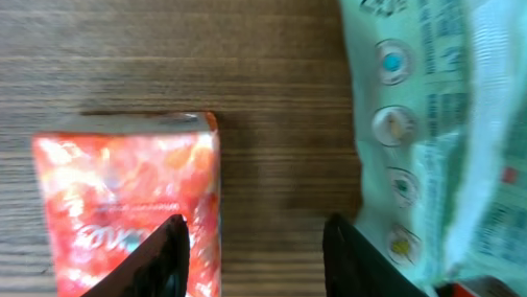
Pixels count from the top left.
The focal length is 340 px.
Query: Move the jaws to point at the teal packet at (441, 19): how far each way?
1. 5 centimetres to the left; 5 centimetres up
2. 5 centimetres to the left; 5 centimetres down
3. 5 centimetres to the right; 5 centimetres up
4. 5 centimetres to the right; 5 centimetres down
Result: 3. 5 centimetres to the right; 5 centimetres up
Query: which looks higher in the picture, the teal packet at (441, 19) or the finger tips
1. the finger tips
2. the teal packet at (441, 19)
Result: 2. the teal packet at (441, 19)
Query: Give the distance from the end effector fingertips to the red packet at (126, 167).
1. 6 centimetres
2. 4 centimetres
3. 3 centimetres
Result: 2. 4 centimetres
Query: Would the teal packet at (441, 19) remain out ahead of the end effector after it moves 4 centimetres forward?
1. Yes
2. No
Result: 2. No
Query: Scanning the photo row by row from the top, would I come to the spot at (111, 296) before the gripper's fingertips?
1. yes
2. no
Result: 2. no
